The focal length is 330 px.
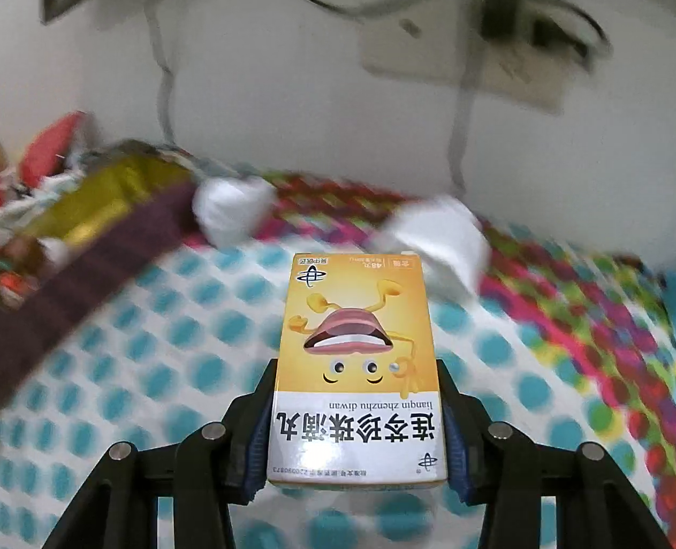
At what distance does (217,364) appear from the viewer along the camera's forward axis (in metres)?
0.178

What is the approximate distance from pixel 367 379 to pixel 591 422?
15.0 cm

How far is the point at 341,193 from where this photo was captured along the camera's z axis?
1.016 ft

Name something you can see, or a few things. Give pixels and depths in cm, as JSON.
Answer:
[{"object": "dotted cloth", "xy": [142, 348], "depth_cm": 18.6}, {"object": "tin", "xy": [106, 199], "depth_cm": 30.1}]

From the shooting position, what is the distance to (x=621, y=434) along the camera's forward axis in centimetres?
12.0

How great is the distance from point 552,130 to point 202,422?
31.6 cm

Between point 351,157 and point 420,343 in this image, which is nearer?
point 420,343

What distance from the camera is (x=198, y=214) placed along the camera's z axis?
0.788 feet

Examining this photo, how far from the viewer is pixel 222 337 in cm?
19.2

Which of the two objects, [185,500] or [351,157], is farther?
[351,157]

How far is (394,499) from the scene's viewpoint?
0.396ft

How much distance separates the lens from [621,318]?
182 mm

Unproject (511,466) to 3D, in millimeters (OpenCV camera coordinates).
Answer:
(39, 44, 58)

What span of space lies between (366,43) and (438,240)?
0.596 ft

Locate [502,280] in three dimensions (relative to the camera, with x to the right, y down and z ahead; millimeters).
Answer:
(119, 4, 218)

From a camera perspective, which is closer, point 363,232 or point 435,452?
point 435,452

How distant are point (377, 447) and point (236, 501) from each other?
4.0cm

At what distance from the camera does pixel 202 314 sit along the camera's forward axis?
8.11 inches
